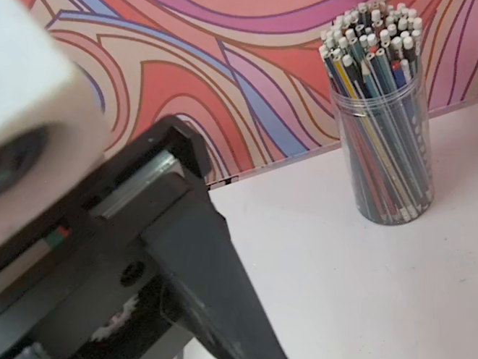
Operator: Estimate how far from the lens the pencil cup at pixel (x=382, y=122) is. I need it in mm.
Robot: 426 millimeters
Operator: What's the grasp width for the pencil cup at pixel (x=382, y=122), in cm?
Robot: 7.5 centimeters
